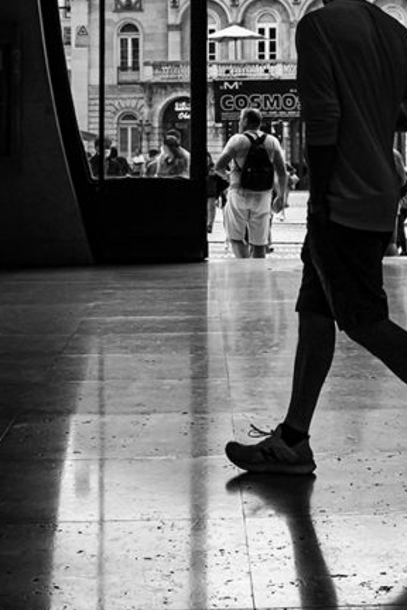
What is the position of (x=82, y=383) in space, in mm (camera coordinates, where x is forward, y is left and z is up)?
(5316, 442, -285)

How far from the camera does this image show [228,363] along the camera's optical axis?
5729 mm

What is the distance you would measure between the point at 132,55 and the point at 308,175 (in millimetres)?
6676

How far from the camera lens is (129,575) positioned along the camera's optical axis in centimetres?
302

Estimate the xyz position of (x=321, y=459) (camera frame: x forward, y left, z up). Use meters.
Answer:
(4.03, -0.33, -0.43)

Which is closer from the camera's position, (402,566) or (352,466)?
(402,566)

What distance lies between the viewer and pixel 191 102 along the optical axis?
10477 mm

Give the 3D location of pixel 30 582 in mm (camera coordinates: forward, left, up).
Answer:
(2983, 349, -561)

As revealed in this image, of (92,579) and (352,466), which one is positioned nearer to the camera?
(92,579)

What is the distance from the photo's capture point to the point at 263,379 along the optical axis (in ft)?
17.6

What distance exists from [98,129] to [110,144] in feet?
0.50

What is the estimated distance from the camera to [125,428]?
4.48 m

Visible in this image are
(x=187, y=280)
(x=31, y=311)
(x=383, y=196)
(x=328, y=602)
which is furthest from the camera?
(x=187, y=280)

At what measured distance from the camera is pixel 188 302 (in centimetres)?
795

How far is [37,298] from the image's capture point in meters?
8.25

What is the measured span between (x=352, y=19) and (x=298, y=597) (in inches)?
65.3

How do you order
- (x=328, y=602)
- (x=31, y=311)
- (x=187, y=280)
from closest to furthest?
(x=328, y=602) → (x=31, y=311) → (x=187, y=280)

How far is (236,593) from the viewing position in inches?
113

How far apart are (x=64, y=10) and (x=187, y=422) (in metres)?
6.33

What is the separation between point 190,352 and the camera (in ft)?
19.8

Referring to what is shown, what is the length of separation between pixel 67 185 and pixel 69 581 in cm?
752

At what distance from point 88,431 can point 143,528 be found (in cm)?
112
